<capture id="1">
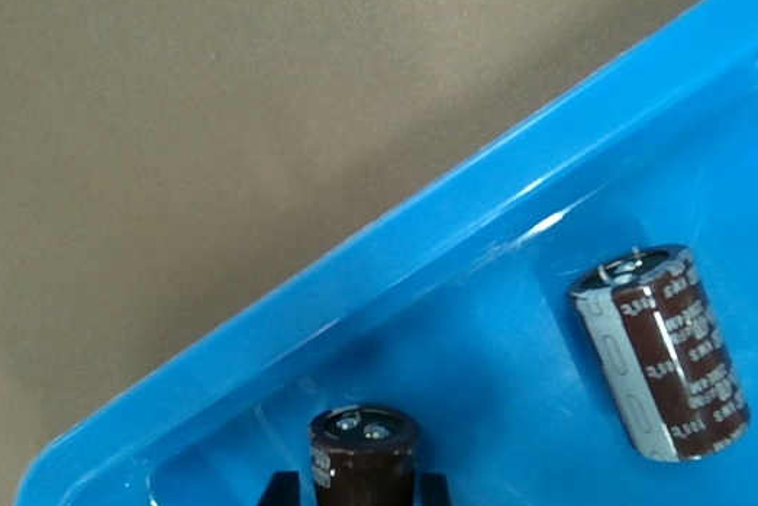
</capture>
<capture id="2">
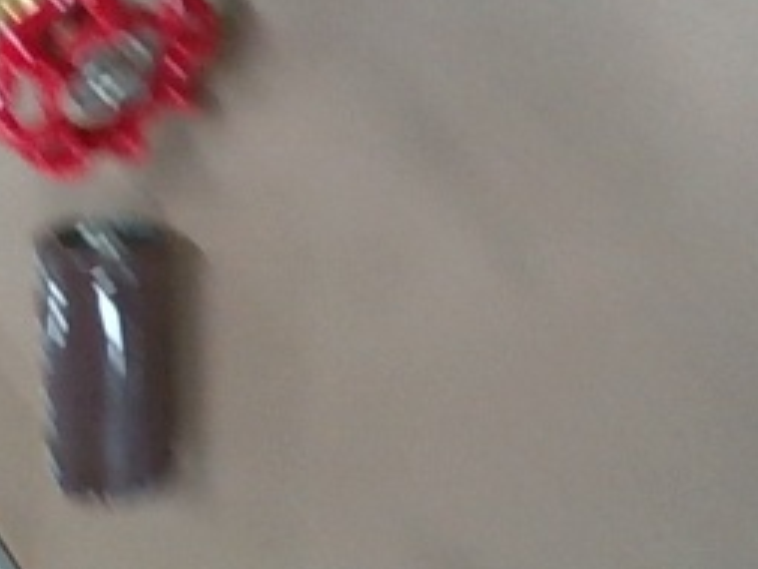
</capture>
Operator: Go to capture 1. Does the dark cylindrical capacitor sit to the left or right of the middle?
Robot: right
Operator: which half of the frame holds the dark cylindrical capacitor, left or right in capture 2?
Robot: left
